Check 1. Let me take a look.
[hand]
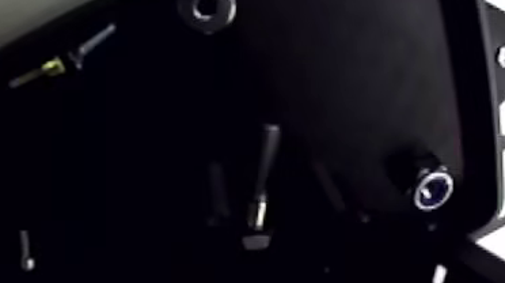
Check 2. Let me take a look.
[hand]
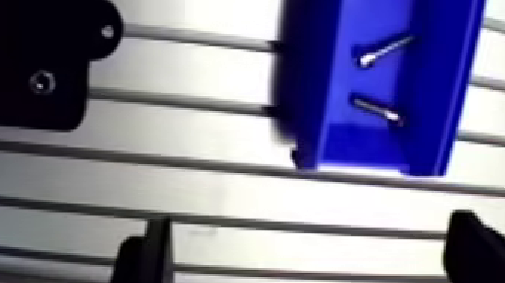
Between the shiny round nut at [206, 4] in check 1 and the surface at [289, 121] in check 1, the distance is 0.050 metres.
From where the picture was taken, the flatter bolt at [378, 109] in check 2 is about 0.436 metres away.
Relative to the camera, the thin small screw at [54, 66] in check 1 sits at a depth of 0.150 metres.
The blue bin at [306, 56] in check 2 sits 0.410 metres from the camera.
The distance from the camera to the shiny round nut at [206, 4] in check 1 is 0.155 metres.
